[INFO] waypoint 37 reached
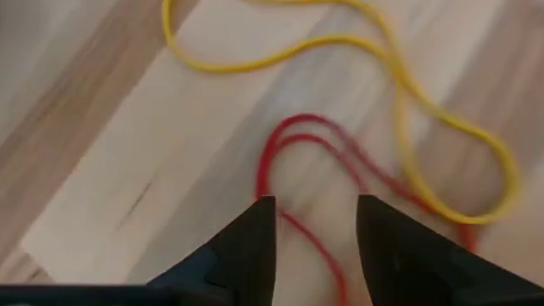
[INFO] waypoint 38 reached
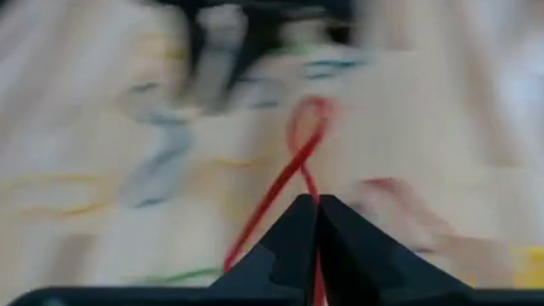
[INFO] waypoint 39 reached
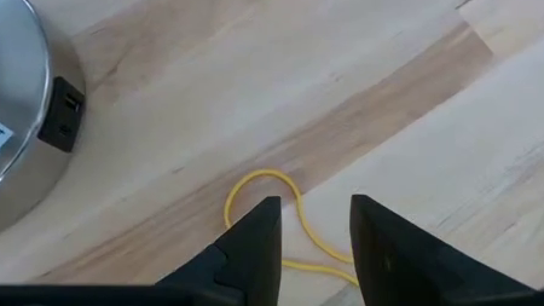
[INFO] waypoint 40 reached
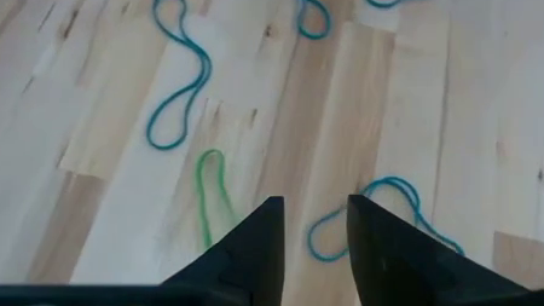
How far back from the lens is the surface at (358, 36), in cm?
31.6

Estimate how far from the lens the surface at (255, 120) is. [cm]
28.7

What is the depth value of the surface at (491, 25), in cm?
32.5

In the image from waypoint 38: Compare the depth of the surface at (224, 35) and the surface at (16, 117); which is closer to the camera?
surface at (224, 35)

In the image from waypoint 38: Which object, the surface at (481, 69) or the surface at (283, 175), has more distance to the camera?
surface at (481, 69)

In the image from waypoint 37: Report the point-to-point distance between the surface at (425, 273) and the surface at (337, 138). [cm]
7.3

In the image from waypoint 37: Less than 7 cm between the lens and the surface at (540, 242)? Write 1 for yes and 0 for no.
0

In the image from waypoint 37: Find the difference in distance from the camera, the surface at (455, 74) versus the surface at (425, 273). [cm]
6.2

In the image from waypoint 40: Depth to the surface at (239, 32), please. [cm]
31.4

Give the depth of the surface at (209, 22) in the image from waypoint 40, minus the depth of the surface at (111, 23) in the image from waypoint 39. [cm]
11.3

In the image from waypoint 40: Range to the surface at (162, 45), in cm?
30.7

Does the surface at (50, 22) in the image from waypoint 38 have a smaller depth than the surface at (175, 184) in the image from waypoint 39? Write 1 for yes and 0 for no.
0

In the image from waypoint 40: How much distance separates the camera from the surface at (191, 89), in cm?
29.4

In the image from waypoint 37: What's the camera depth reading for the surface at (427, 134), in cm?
12.9

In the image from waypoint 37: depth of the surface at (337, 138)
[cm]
13.5

